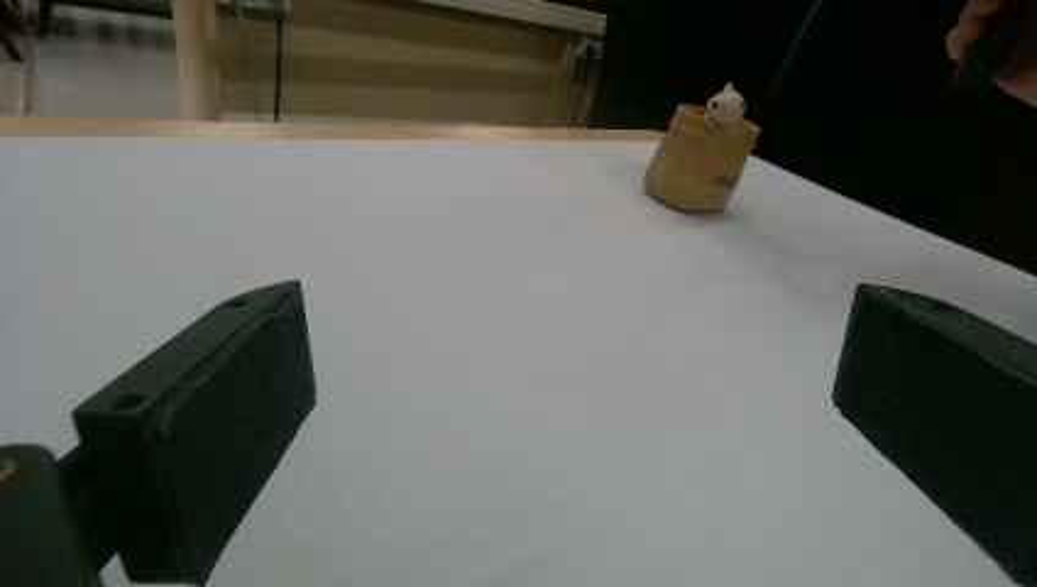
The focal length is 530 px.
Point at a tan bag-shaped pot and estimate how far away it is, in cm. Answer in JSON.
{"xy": [695, 165], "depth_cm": 44.2}
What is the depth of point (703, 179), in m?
0.445
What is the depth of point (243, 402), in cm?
7.0
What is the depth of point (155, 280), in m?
0.224
